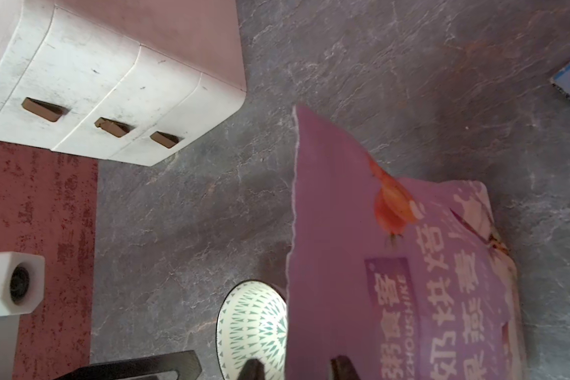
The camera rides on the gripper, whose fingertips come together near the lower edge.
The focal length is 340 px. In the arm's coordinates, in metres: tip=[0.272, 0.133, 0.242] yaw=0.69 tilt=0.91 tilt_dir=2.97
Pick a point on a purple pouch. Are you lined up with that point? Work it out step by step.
Purple pouch: pixel (403, 298)
Where the gripper would land if lowered straight down: (299, 375)
Offset right in the picture ~ 0.008 m
Offset up in the picture ~ 0.016 m
Picture right, in the arm's axes = (cos(yaw), sin(yaw)) = (cos(0.69), sin(0.69)) = (0.771, 0.637)
Picture up, in the arm's axes = (-sin(yaw), cos(yaw)) = (-0.637, 0.771)
Move = offset right * picture right + offset up * picture up = 0.008 * (0.771, 0.637) + 0.016 * (-0.637, 0.771) = (-0.004, 0.017) m
Goal = tip + move = (0.272, 0.133) + (-0.004, 0.017) = (0.268, 0.150) m
Length of the move = sqrt((-0.004)**2 + 0.017**2) = 0.017 m
Lined up (within 0.02 m)? 0.017 < 0.02, so yes
